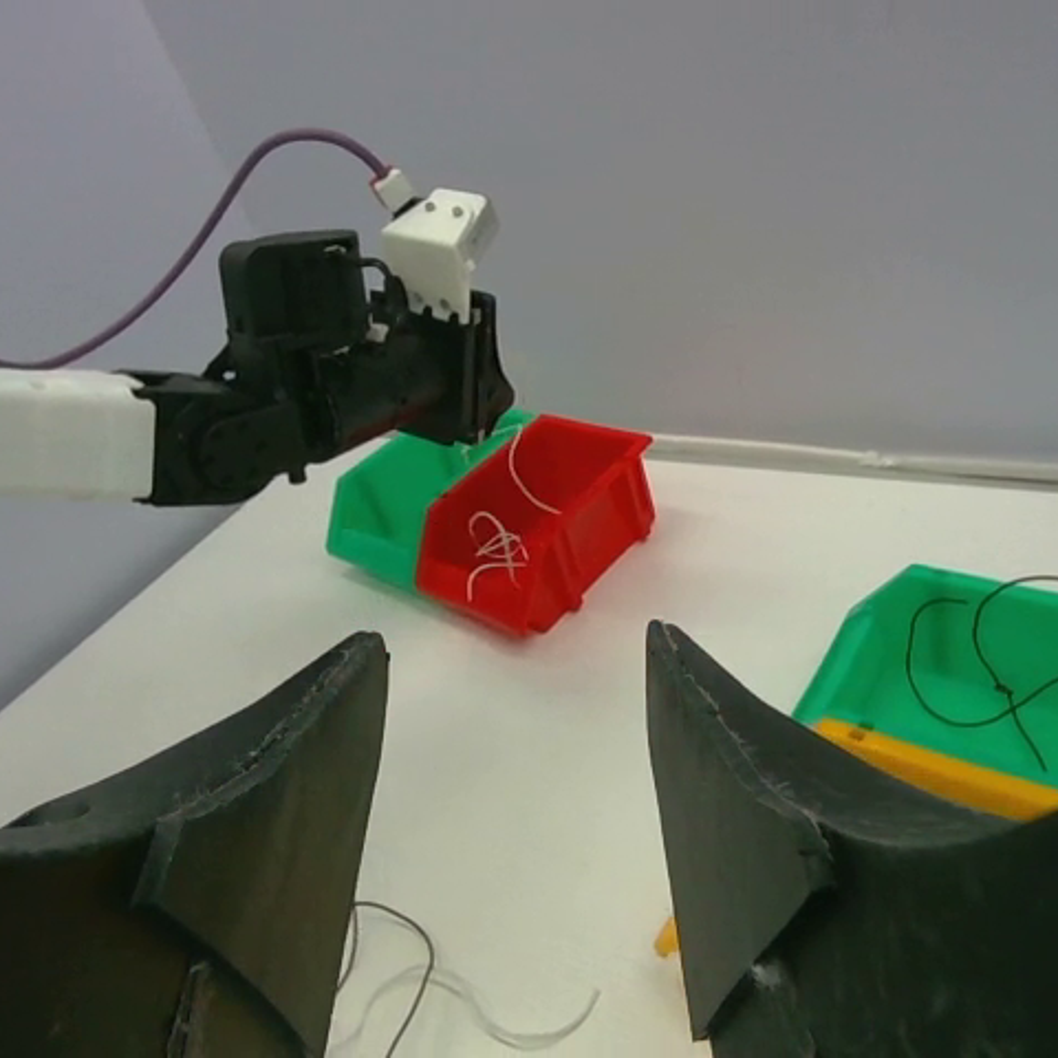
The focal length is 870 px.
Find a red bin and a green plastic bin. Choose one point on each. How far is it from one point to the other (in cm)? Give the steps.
Red bin: at (556, 479), depth ~ 74.8 cm
Green plastic bin: at (1041, 633), depth ~ 44.2 cm
Offset in the image plane ~ 26.3 cm
Depth offset = 74.8 - 44.2 = 30.6 cm
Total distance = sqrt(offset in the image plane**2 + depth offset**2) = sqrt(26.3**2 + 30.6**2) = 40.3 cm
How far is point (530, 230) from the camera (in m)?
0.754
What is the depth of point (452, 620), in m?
0.676
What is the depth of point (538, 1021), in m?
0.414
